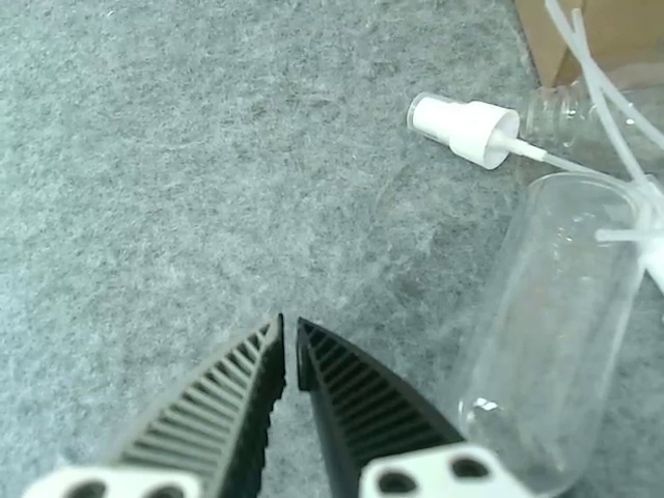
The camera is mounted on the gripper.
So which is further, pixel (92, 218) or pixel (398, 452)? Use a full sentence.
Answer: Of pixel (92, 218) and pixel (398, 452), the one with the larger depth is pixel (92, 218).
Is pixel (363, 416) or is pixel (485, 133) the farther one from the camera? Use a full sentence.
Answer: Comparing pixel (363, 416) with pixel (485, 133), the object at greater depth is pixel (485, 133).
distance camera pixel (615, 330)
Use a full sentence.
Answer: Pixel (615, 330) is at a depth of 0.158 m.
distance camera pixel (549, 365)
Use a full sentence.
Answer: The range from the camera to pixel (549, 365) is 0.156 m.
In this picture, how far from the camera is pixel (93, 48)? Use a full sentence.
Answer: Pixel (93, 48) appears at a camera distance of 0.270 m.
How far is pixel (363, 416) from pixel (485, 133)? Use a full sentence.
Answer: Pixel (485, 133) lies at a distance from pixel (363, 416) of about 0.128 m.
